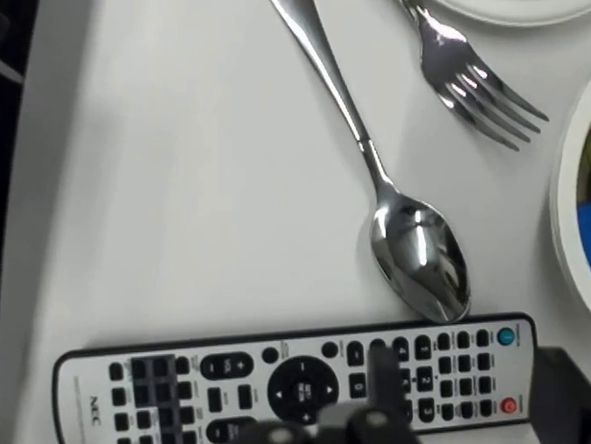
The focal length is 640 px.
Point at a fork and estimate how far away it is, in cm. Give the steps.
Location: (473, 93)
Opposite edges: (439, 97), (479, 56)
Span in pixels = √((479 - 439)² + (97 - 56)²) = 57 px
Actual span ≈ 2.5 cm
Distance = focal length · actual span / span in pixels = 640 · 2.5 / 57 = 28.1 cm
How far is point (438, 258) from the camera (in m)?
0.270
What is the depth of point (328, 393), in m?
0.276
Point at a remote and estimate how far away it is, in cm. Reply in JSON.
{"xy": [155, 401], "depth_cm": 26.7}
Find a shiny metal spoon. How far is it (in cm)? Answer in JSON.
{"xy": [419, 257], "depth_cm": 27.0}
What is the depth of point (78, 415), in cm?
26.3
